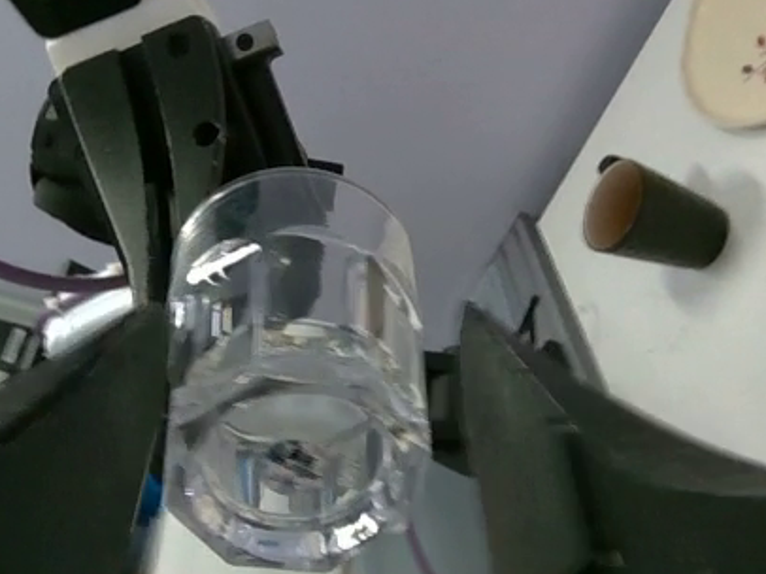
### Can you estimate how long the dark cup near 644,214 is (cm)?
around 9.5 cm

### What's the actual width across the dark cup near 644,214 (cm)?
around 5.7 cm

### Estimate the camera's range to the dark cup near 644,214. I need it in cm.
around 49.0 cm

